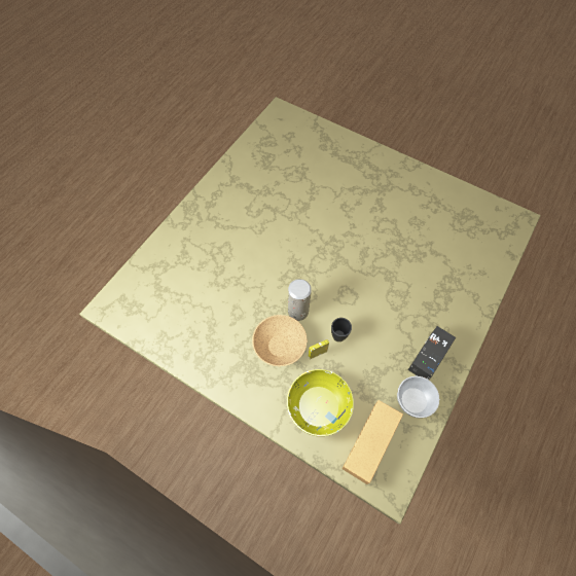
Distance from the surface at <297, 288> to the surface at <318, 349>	15.1 centimetres
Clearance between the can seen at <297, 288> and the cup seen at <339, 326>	6.9 centimetres
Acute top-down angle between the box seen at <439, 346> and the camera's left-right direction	53°
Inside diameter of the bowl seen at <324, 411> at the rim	14.5 centimetres
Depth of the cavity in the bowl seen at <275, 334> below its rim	4.0 centimetres
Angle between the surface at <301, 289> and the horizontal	1°
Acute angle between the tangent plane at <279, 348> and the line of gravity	90°
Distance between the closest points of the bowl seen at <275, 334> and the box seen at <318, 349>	0.9 centimetres
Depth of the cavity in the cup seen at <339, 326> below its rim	5.9 centimetres
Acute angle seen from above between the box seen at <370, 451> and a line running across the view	59°
